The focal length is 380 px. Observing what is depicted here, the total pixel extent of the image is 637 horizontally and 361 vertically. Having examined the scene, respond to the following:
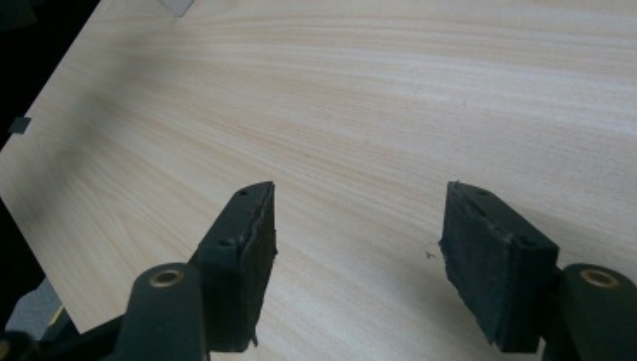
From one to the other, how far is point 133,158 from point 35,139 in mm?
209

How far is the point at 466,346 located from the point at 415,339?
1.6 centimetres

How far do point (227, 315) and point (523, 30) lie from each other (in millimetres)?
149

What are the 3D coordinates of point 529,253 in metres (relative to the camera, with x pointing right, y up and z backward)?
(0.036, -0.013, -0.063)

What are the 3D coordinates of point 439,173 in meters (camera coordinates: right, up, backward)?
(0.046, 0.003, -0.141)

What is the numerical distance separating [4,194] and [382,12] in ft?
1.338

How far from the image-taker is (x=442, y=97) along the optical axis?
153mm

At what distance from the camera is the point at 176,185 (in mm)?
228

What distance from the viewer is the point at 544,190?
0.392 ft

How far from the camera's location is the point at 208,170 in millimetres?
217

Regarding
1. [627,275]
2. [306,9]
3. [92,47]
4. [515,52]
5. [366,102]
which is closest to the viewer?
[627,275]

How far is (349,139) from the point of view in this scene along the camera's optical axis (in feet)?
0.561

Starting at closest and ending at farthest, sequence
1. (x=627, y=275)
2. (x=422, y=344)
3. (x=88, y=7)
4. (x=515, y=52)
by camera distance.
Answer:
(x=627, y=275) → (x=422, y=344) → (x=515, y=52) → (x=88, y=7)

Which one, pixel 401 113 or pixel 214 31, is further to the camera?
pixel 214 31

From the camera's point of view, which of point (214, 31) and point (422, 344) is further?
point (214, 31)

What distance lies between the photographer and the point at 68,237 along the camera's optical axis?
0.275 m

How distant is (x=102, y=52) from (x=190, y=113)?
0.212 m

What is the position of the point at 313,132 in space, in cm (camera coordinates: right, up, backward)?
(-0.2, 2.4, -18.5)

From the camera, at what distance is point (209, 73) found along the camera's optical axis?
25.8 cm

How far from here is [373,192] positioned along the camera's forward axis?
0.153 meters

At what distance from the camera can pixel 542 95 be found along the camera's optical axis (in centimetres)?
13.1

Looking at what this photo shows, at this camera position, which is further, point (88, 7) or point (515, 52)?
point (88, 7)

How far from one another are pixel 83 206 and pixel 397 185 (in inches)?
9.67
